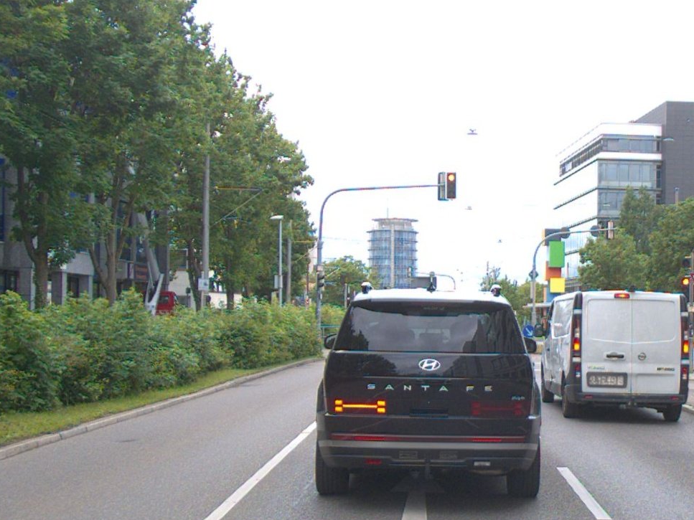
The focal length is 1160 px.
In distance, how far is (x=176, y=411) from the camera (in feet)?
64.6

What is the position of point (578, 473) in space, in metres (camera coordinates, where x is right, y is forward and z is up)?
(2.26, 11.11, -1.99)

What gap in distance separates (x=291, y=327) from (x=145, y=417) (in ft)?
55.8

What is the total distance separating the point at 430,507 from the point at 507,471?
2.56 ft

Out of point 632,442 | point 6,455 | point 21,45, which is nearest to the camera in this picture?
point 6,455

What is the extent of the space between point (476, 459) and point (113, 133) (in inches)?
1113

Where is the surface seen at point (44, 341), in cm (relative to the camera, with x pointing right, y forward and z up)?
(-406, 1616, -106)

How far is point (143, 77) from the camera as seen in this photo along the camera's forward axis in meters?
32.9

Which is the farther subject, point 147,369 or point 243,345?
point 243,345

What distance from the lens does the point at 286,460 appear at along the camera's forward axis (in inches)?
481

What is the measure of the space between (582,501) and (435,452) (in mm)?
1577

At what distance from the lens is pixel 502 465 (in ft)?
28.4

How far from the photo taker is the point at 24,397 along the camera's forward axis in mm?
16001

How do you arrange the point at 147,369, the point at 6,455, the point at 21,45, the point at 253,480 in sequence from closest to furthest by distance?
the point at 253,480, the point at 6,455, the point at 147,369, the point at 21,45

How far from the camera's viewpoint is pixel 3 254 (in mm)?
45802

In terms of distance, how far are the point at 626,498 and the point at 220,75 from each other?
48.3 meters

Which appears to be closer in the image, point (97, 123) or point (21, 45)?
point (21, 45)

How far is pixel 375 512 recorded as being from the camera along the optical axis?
885 cm

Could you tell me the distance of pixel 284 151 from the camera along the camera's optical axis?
71611 millimetres

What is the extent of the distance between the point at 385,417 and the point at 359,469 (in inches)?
16.6

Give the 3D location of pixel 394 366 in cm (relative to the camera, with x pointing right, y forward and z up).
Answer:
(35, 867, -76)

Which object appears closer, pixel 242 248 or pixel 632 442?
pixel 632 442

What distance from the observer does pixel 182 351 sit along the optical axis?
23444 mm
